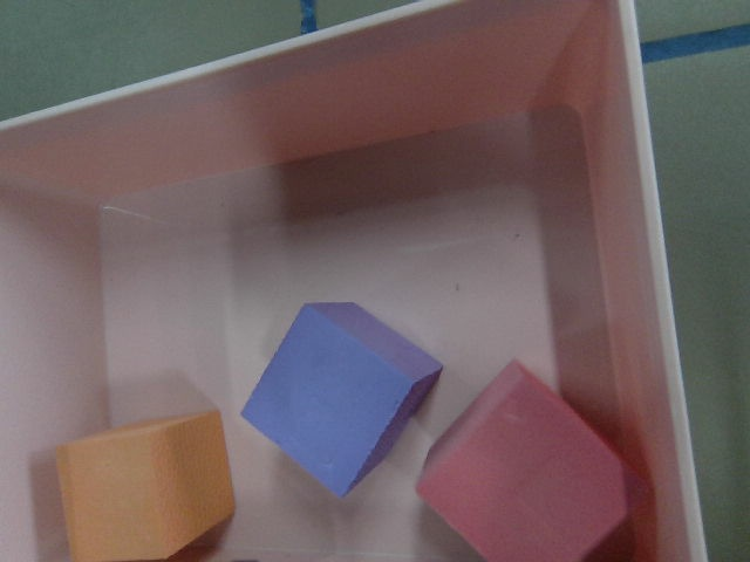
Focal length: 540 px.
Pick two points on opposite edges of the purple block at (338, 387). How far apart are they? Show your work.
True size ~ 7.9 cm
Edge pixels: (292, 456), (383, 324)
Size in the image = sqrt((383 - 292)**2 + (456 - 324)**2) = 160 px
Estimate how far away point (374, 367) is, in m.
0.230
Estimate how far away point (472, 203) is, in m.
0.280
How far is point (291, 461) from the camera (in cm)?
30.7
